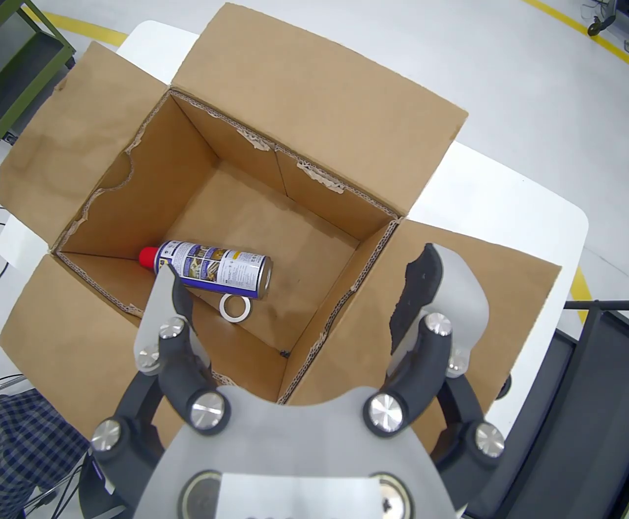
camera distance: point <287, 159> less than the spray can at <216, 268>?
yes
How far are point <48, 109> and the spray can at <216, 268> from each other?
27.6 cm
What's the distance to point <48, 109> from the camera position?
25.4 cm
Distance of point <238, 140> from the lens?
29.0 cm
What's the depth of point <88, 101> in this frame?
25.7 cm
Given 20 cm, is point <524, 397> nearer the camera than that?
no
